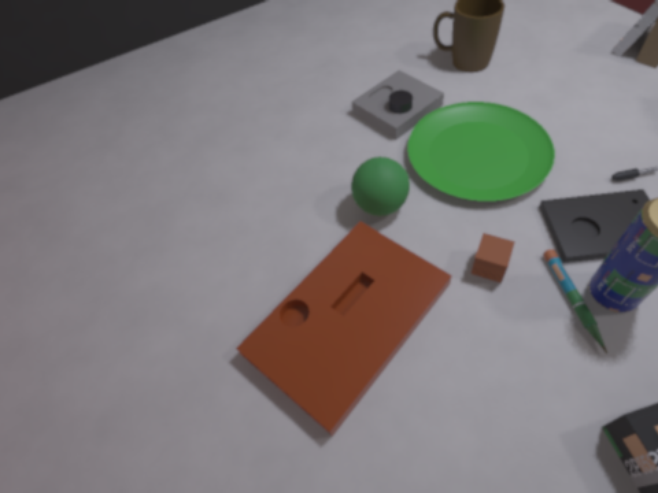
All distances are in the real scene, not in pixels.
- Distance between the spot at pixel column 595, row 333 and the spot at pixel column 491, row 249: 13.3 cm
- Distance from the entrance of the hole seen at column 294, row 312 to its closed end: 1.5 cm
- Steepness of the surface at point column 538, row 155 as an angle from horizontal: 20 degrees
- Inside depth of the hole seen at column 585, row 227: 0.7 cm
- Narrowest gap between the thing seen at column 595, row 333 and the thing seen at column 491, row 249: 3.9 cm
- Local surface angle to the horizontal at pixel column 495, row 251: 0 degrees
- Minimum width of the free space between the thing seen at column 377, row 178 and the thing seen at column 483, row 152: 3.1 cm
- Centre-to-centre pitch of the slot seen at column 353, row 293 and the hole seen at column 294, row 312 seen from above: 6.8 cm
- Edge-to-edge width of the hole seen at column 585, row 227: 3.3 cm
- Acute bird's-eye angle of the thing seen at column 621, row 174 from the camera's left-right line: 9 degrees
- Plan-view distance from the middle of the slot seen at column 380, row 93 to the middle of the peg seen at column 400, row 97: 4.6 cm
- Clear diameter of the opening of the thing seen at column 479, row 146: 19.6 cm
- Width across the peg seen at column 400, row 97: 3.7 cm
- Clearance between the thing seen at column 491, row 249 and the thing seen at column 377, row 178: 10.2 cm
